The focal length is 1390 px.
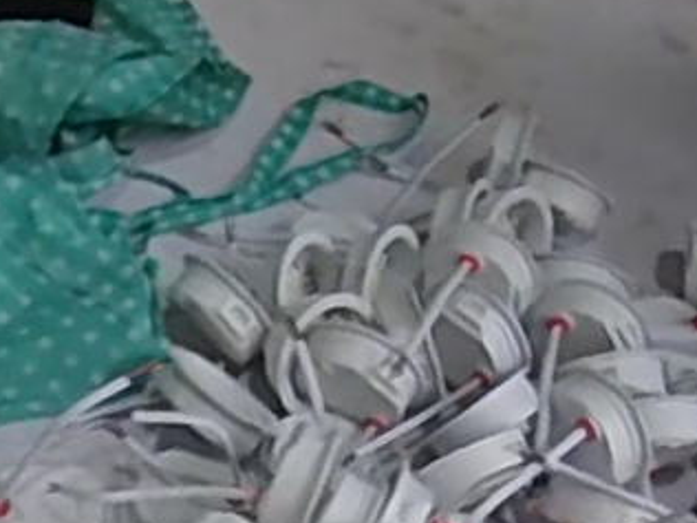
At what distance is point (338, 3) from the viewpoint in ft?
3.533

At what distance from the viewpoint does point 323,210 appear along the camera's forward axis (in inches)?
35.25

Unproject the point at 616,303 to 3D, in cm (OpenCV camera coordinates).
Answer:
(15.2, 2.4, 80.9)

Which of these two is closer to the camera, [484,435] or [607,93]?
[484,435]

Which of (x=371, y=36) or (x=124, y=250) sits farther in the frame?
(x=371, y=36)

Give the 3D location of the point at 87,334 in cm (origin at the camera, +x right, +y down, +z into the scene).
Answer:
(-14.6, 4.1, 76.8)

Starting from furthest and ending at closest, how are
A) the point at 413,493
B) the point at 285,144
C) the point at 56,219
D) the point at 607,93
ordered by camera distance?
1. the point at 607,93
2. the point at 285,144
3. the point at 56,219
4. the point at 413,493

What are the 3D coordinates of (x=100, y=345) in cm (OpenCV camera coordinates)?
(-13.8, 4.7, 76.8)

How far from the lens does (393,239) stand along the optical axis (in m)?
0.825

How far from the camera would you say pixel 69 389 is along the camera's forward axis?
76.5 centimetres

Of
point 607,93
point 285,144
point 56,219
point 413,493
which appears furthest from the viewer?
point 607,93

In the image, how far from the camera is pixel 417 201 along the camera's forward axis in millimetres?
894

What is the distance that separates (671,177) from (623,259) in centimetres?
8.7

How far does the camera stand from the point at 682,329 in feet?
2.834

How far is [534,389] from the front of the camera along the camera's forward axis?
0.770 meters

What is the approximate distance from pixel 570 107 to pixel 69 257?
0.415 metres

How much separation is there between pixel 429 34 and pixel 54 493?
51.4cm

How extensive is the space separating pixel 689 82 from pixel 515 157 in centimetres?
24.9

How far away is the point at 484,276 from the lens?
80.3cm

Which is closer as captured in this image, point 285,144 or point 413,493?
point 413,493

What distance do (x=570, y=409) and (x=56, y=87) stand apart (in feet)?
1.092

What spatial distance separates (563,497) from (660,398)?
0.091 meters

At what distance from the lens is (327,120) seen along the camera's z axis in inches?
38.44
